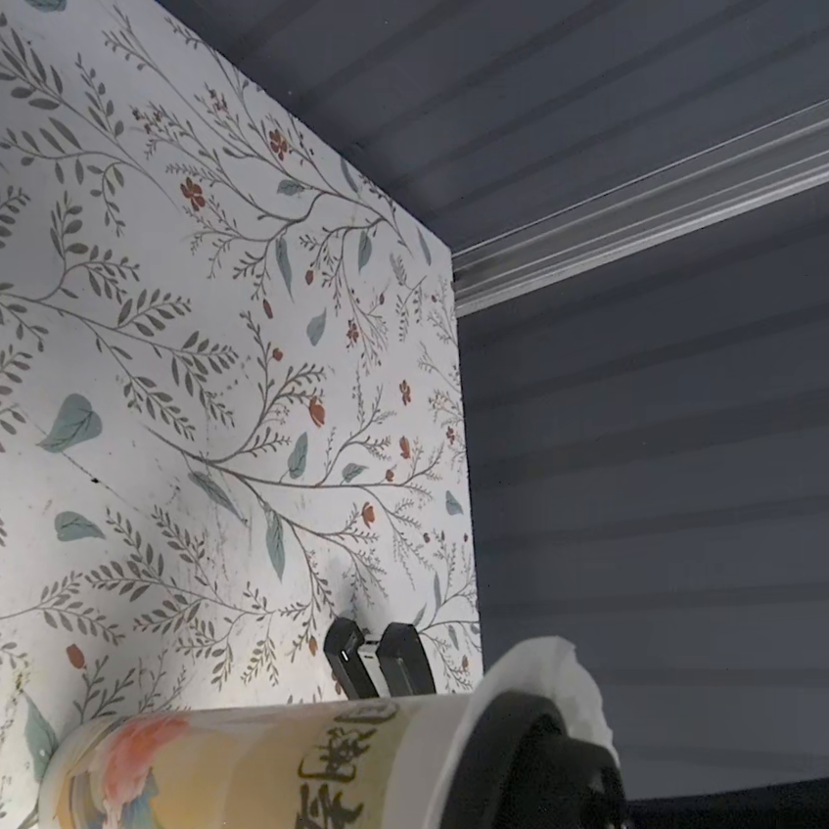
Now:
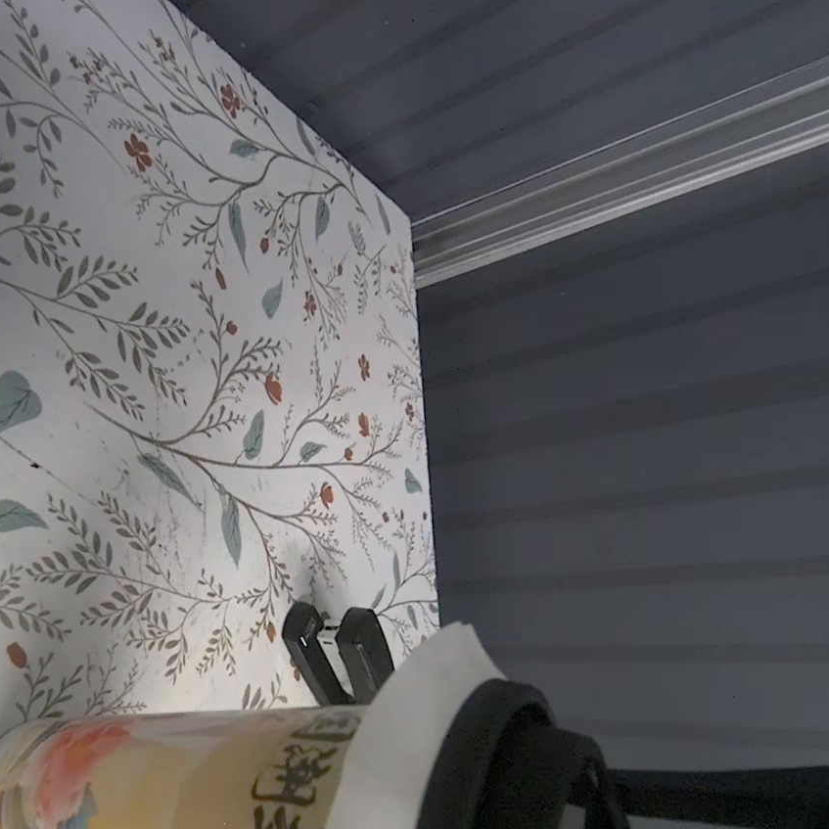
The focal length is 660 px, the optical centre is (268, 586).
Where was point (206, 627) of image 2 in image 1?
[250, 638]
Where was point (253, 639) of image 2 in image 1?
[295, 652]
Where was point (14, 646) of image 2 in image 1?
[73, 647]
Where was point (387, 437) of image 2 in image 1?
[427, 460]
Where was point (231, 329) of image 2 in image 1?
[277, 355]
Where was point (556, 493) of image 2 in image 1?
[599, 516]
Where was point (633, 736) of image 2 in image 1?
[683, 762]
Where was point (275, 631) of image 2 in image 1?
[317, 645]
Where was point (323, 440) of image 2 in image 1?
[365, 462]
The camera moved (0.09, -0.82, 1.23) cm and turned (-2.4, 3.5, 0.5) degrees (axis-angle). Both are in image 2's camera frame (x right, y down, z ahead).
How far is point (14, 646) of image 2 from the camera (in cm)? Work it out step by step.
Match in image 1: (73, 647)
Lens distortion: small
Corrected for the turn = (73, 647) rotated by (2.4, -3.5, -0.5) degrees = (29, 622)
Disparity in y = 622 - 646 = -24 px
Pixels from centre = 622 - 586 = 36 px
Depth = (focal length × move down - pixels from centre × move ahead) / disparity = (660 × (-0.82) - 36 × 1.23) / (-24) = (-541.2 - 44.28) / (-24) = -585.48 / (-24) = 24.4 cm
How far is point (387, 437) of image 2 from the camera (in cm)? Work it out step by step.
Match in image 1: (427, 460)
Lens distortion: small, but non-square pixels can throw off triangulation
Depth ≈ 49.0 cm
